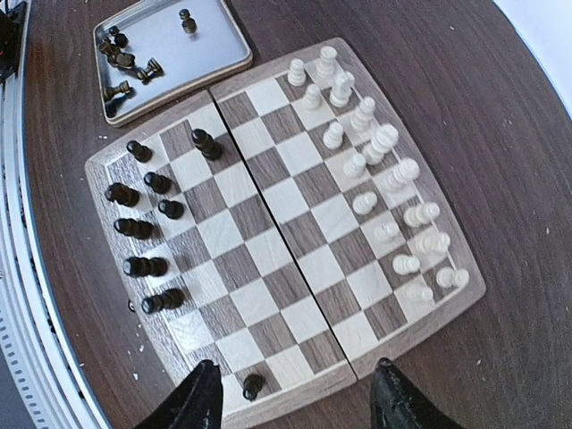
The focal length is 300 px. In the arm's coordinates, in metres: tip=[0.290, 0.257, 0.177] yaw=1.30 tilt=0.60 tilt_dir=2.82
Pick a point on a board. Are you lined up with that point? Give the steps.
Board: pixel (297, 301)
Going straight down, the gripper lands at: (289, 315)
Gap right in the picture ≈ 0.006 m
Gap up in the picture ≈ 0.011 m
Picture right, in the arm's axes = (cos(yaw), sin(yaw)) = (cos(1.30), sin(1.30)) = (0.267, 0.964)
Picture up, in the arm's axes = (-sin(yaw), cos(yaw)) = (-0.964, 0.267)
Move = gap right × picture right + gap up × picture up = 0.006 × (0.267, 0.964) + 0.011 × (-0.964, 0.267) = (-0.009, 0.009) m
Target = tip + move = (0.290, 0.257) + (-0.009, 0.009) = (0.281, 0.266) m
Length of the move = √((-0.009)² + 0.009²) = 0.013 m
Lined up (within 0.02 m)? 0.013 < 0.02, so yes
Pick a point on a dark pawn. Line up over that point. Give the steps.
Dark pawn: pixel (157, 182)
Going straight down, the gripper lands at: (289, 315)
Gap right in the picture ≈ -0.102 m
Gap up in the picture ≈ 0.103 m
Picture right, in the arm's axes = (cos(yaw), sin(yaw)) = (cos(1.30), sin(1.30)) = (0.267, 0.964)
Picture up, in the arm's axes = (-sin(yaw), cos(yaw)) = (-0.964, 0.267)
Move = gap right × picture right + gap up × picture up = -0.102 × (0.267, 0.964) + 0.103 × (-0.964, 0.267) = (-0.127, -0.071) m
Target = tip + move = (0.290, 0.257) + (-0.127, -0.071) = (0.163, 0.186) m
Length of the move = √((-0.127)² + (-0.071)²) = 0.145 m
Lined up before the move (within 0.02 m)? 0.145 ≥ 0.02, so no
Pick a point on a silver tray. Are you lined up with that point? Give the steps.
Silver tray: pixel (199, 58)
Going straight down, the gripper lands at: (289, 315)
Gap right in the picture ≈ -0.093 m
Gap up in the picture ≈ 0.256 m
Picture right, in the arm's axes = (cos(yaw), sin(yaw)) = (cos(1.30), sin(1.30)) = (0.267, 0.964)
Picture up, in the arm's axes = (-sin(yaw), cos(yaw)) = (-0.964, 0.267)
Move = gap right × picture right + gap up × picture up = -0.093 × (0.267, 0.964) + 0.256 × (-0.964, 0.267) = (-0.272, -0.021) m
Target = tip + move = (0.290, 0.257) + (-0.272, -0.021) = (0.018, 0.236) m
Length of the move = √((-0.272)² + (-0.021)²) = 0.273 m
Lined up (within 0.02 m)? 0.273 ≥ 0.02, so no
